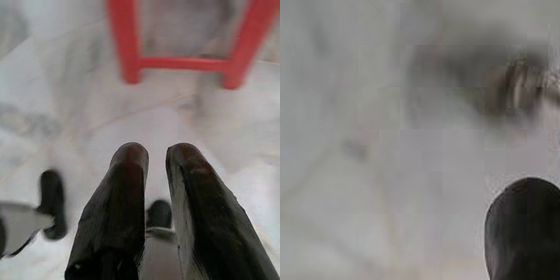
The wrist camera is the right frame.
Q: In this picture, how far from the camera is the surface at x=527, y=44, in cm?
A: Roughly 59.2 cm.
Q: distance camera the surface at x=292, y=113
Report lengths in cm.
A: Around 69.1 cm.
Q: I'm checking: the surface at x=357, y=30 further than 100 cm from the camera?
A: no
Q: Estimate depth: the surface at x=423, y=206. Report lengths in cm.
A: It's 65.4 cm away.
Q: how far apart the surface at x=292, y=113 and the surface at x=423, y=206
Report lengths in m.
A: 0.193 m or so.
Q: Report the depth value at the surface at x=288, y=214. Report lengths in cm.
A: Looks like 71.1 cm.
